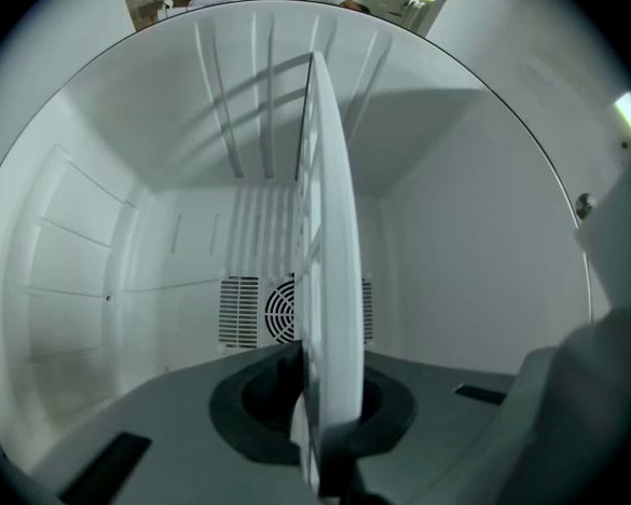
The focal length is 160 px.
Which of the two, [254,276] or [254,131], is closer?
[254,131]

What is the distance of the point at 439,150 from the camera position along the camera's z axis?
0.138 m

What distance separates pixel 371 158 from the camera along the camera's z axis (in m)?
0.175

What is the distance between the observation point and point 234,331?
16.6cm

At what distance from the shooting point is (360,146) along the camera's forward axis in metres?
0.160

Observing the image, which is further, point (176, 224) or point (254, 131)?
point (176, 224)

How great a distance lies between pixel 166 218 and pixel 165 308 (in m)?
0.126

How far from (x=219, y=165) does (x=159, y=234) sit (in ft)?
0.430

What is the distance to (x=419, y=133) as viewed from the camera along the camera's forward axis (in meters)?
0.136

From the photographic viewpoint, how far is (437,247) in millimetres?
155

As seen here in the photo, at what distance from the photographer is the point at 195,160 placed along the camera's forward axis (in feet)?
0.499

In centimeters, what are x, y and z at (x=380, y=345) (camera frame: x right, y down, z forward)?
(8.9, 12.5, 19.4)

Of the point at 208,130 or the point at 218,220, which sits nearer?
the point at 208,130

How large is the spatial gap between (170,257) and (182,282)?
0.131ft

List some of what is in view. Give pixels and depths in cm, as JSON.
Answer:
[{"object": "flat white plastic shelf", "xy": [331, 253], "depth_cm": 5.3}]

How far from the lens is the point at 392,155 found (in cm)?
17.1

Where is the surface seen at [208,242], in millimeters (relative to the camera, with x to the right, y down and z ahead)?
(-137, -14, 186)

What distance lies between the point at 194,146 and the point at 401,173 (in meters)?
0.252
